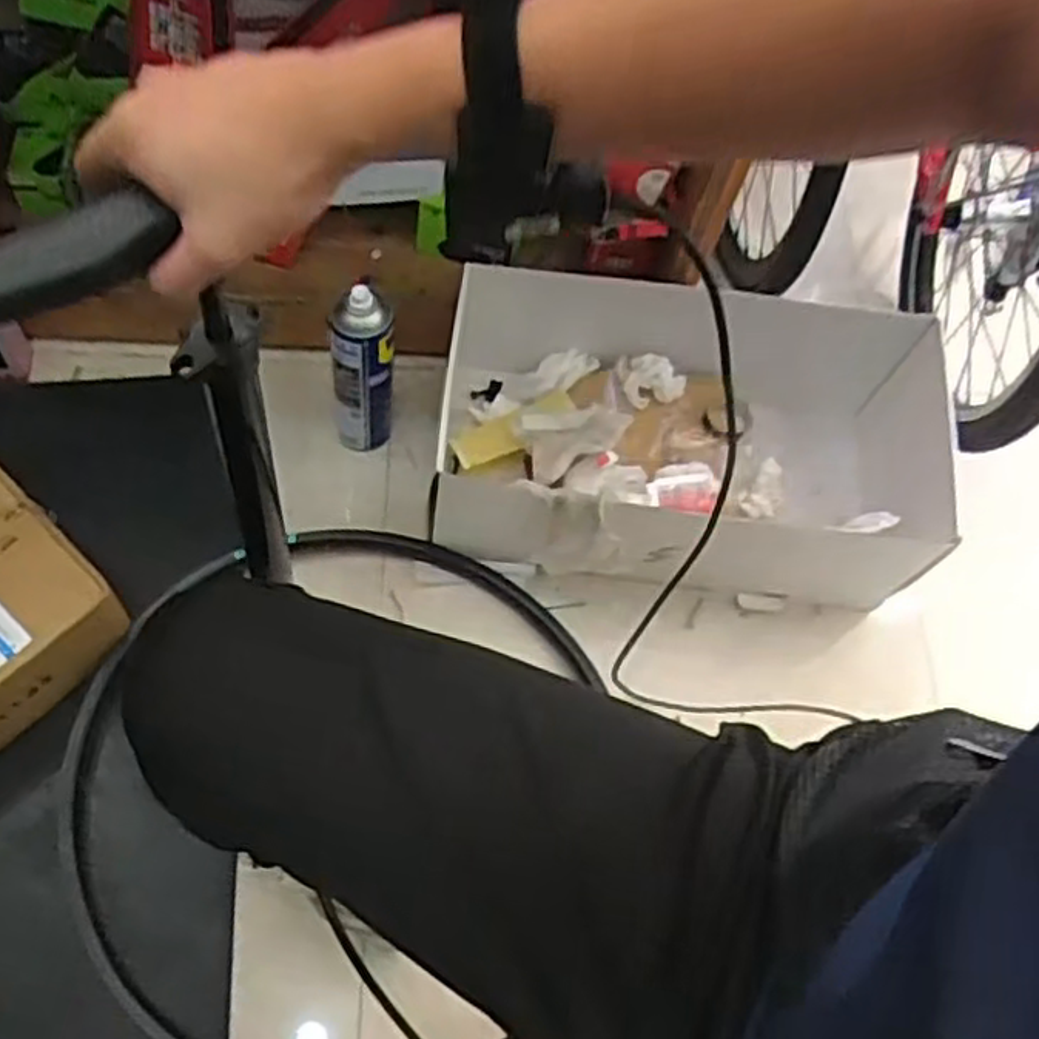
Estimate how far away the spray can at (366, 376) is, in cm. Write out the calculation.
Endpoints: (358, 281), (366, 453)
Actual size ≈ 18.1 cm
Size in the image = √((366 − 358)² + (453 − 281)²) = 172 px
Focal length ≈ 960 px
Distance from the camera = focal length × actual size ÷ size in the image = 960 × 18.1 ÷ 172 = 101.0 cm
